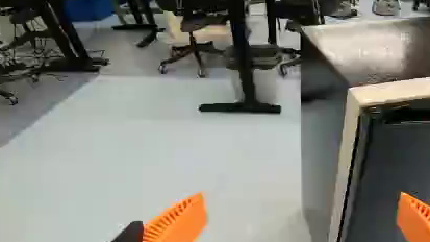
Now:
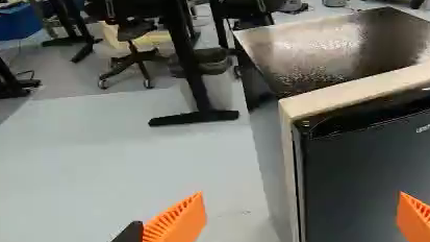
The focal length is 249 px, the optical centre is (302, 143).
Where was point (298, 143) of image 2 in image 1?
[364, 128]
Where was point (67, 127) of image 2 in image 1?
[128, 103]
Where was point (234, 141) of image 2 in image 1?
[276, 133]
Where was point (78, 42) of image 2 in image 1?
[144, 29]
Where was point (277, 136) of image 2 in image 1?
[336, 124]
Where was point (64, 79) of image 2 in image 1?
[129, 61]
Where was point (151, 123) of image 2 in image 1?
[201, 109]
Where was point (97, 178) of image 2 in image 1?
[150, 152]
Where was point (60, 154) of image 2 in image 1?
[121, 126]
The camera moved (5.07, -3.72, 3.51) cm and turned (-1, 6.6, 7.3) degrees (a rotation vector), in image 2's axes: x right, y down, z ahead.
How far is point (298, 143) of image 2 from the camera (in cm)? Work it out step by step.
Same point in image 1: (364, 128)
Lens distortion: small
Without the rotation = (364, 128) rotated by (1, -6.6, -7.3) degrees = (332, 118)
Disparity in x = 332 - 298 = 34 px
Pixels from centre = 332 - 302 = 30 px
Depth = (focal length · move right - pixels from centre · move ahead) / disparity = (249 · 5.07 - 30 · 3.51) / 34 = (1262.43 - 105.3) / 34 = 1157.13 / 34 = 34.0 cm
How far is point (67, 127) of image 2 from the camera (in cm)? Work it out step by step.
Same point in image 1: (128, 103)
Lens distortion: too large to triangulate
Estimated depth ≈ 166.7 cm
